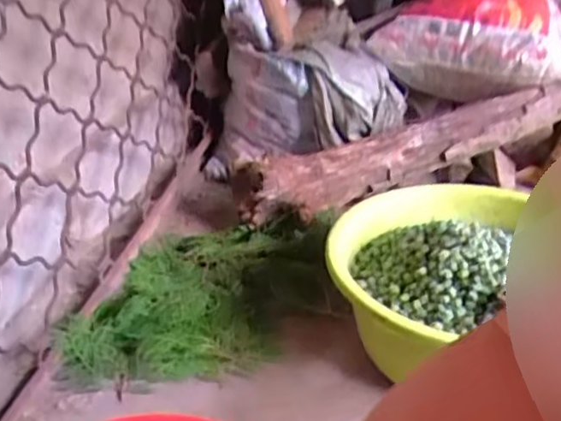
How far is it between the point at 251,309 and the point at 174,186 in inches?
14.61

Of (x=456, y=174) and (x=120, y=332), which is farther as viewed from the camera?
(x=456, y=174)

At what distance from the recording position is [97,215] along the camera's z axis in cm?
129.1

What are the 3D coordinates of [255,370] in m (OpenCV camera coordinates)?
(-0.041, 0.260, 1.046)

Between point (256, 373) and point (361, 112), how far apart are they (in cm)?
64.6

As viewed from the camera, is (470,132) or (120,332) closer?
(120,332)

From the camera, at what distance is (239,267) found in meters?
1.23

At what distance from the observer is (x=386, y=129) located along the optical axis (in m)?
1.43

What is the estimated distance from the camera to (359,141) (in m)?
1.41

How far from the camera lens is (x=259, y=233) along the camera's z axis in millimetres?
1333

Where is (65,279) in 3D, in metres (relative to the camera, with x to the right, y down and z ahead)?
(-0.375, 0.120, 1.121)

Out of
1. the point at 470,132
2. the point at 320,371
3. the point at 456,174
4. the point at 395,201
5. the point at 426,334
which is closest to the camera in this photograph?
the point at 426,334

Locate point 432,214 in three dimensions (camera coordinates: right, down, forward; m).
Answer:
(0.278, 0.007, 1.189)

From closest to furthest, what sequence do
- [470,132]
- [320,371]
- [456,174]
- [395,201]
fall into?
[320,371] < [395,201] < [470,132] < [456,174]

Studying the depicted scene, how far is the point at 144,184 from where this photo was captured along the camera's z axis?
1.52 meters

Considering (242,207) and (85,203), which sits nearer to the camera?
(85,203)

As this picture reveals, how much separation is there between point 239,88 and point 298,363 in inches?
28.82

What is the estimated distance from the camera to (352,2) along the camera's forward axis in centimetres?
159.8

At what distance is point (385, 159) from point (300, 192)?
199mm

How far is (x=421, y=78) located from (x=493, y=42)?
16.4 centimetres

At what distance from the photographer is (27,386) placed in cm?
96.1

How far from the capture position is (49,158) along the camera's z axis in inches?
45.03

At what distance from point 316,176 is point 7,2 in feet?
2.27
